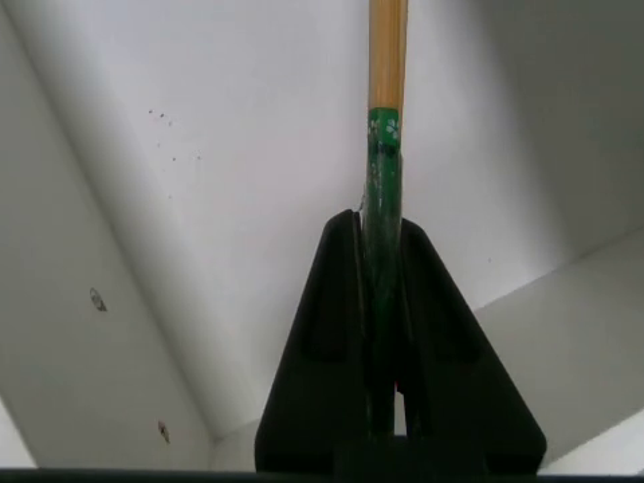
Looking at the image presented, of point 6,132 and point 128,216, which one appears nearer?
point 6,132

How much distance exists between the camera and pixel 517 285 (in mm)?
280

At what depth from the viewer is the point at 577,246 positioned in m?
0.280

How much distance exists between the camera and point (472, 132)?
273 millimetres

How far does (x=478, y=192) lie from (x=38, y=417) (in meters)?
0.250

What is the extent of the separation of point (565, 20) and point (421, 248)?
0.818 ft

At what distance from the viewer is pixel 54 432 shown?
122 millimetres

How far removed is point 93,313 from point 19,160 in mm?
67

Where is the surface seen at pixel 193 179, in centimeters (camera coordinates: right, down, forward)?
(-7.4, -3.6, 25.6)

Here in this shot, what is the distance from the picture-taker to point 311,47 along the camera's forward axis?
0.256m

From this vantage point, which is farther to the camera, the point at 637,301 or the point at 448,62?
the point at 448,62

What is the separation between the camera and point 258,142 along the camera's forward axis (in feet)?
0.854

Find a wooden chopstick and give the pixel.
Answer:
[385, 54]

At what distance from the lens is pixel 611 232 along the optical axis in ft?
0.921

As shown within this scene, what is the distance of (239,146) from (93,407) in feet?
0.523

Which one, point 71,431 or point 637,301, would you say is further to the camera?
point 637,301

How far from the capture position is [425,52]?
0.264m

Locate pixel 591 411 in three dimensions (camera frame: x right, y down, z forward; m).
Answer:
(0.093, 0.059, 0.147)
